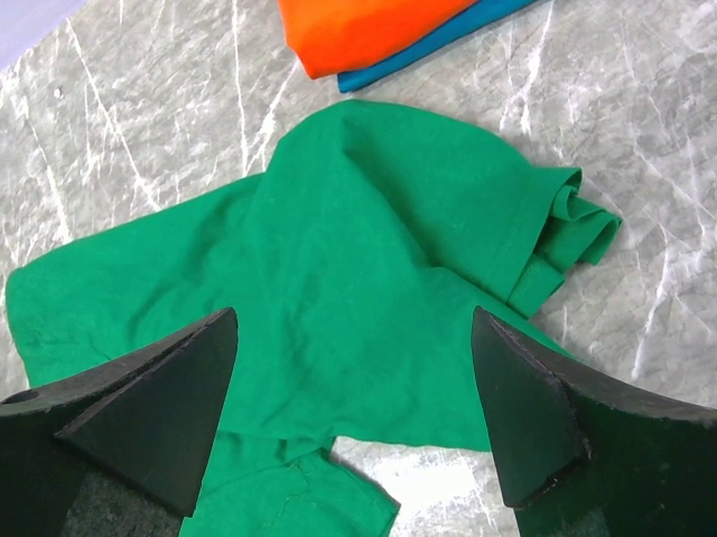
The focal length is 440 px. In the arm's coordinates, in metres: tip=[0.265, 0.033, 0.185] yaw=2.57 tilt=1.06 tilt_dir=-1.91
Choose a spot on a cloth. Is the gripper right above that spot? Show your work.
Cloth: pixel (392, 218)
Spot straight below the gripper: (447, 325)
Error right in the image ≈ -0.028 m
Error up in the image ≈ 0.066 m
Image right, in the arm's axes = (cos(yaw), sin(yaw)) = (cos(2.57), sin(2.57)) = (-0.841, 0.541)
Image up, in the arm's axes = (-sin(yaw), cos(yaw)) = (-0.541, -0.841)
Move = error right × image right + error up × image up = -0.028 × (-0.841, 0.541) + 0.066 × (-0.541, -0.841) = (-0.012, -0.071) m
New position = tip + move = (0.265, 0.033) + (-0.012, -0.071) = (0.253, -0.038) m
Length of the move = √((-0.012)² + (-0.071)²) = 0.072 m
Lined up (within 0.02 m)? 0.072 ≥ 0.02, so no
